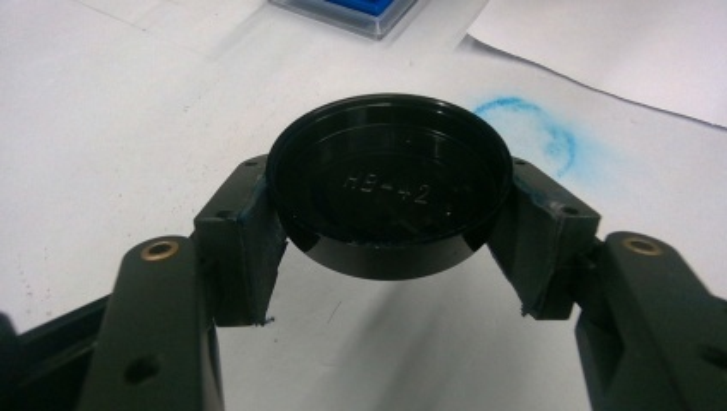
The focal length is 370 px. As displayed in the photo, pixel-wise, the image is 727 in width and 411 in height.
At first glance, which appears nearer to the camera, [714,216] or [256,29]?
[714,216]

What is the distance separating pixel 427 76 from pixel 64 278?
189 millimetres

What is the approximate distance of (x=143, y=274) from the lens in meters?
0.07

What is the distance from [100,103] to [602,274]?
0.821 feet

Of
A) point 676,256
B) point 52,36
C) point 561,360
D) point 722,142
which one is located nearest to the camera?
point 676,256

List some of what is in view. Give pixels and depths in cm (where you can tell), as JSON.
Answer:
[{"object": "white desk", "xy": [112, 129], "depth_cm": 19.8}, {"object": "paper sheet", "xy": [635, 50], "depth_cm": 17.5}, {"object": "black round cap", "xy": [390, 185], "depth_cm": 10.4}, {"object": "blue ring stain", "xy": [527, 129]}]

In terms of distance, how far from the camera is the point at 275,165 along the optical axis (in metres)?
0.10

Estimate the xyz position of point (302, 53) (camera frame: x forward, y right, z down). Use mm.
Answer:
(207, -33, -85)

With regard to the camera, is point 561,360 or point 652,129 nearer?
point 561,360

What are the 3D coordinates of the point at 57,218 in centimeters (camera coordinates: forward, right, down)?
(17.3, -14.3, 0.6)

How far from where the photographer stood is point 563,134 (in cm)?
15.9

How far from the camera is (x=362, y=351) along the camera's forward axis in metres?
0.13

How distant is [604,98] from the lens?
16.5 centimetres

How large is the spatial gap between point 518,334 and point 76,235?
189 mm

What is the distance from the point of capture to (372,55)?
0.652ft

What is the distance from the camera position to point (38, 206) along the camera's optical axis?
17.8cm

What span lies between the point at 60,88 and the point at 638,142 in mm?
307

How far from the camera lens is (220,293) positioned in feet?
0.26
